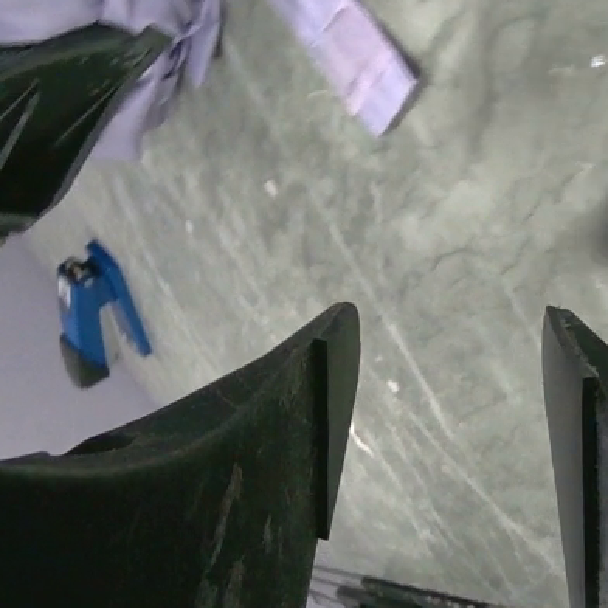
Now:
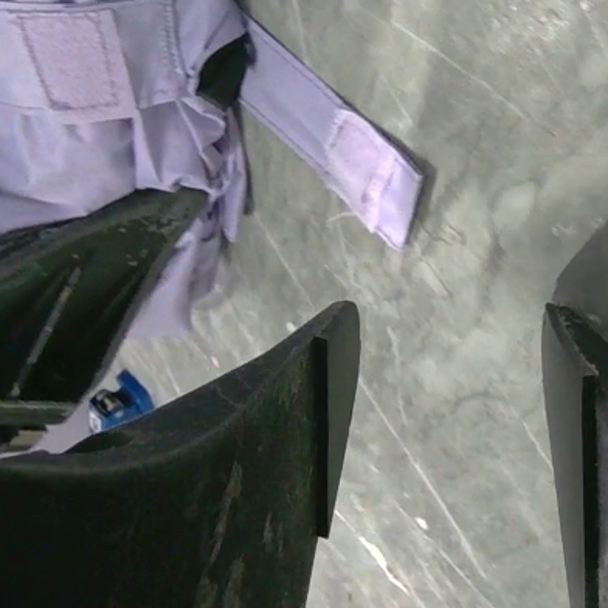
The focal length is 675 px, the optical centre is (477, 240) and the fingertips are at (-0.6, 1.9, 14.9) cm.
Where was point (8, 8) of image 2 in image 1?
out of view
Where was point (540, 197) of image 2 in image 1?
[541, 35]
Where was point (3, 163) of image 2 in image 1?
out of view
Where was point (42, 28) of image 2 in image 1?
out of view
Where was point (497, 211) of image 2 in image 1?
[494, 52]
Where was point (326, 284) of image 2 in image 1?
[309, 138]
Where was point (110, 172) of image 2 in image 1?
[79, 4]
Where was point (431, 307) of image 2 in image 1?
[418, 159]
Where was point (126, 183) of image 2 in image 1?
[92, 15]
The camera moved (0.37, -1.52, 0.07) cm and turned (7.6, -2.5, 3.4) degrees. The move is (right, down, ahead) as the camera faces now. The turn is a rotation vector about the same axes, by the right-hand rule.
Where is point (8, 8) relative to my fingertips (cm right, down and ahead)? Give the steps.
In image 1: out of view, so can't triangulate
Depth by eye ~ 14.3 cm
Right of the camera ~ -10.1 cm
Down from the camera ~ -5.0 cm
From the fingertips = (right, down, depth) - fingertips = (-10.1, -5.0, 14.3) - (-0.6, 1.9, 14.9) = (-9.5, -6.9, -0.6) cm
Is that point where the fingertips would close? no
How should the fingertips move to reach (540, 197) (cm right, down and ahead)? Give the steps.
In image 1: (541, 35)
Lens distortion: small
With the camera's turn undone = (541, 35) rotated by (-7.6, 2.5, -3.4) degrees = (559, 125)
Parallax in y = 125 - 197 = -72 px
Pixels from centre = 125 - 240 = -115 px
Depth = (focal length * move down - pixels from centre * move ahead) / parallax = (675 * (-1.52) - (-115) * 0.07) / (-72) = (-1026 - (-8.05)) / (-72) = -1017.95 / (-72) = 14.1 cm
Right of the camera = (x - centre x) * depth / focal length = (540 - 477) * 14.1 / 675 = 1.3 cm
Down from the camera = (y - centre y) * depth / focal length = (197 - 240) * 14.1 / 675 = -0.9 cm
From the fingertips = (right, down, depth) - fingertips = (1.3, -0.9, 14.1) - (-0.6, 1.9, 14.9) = (1.9, -2.8, -0.8) cm
Is that point where the fingertips would close? no
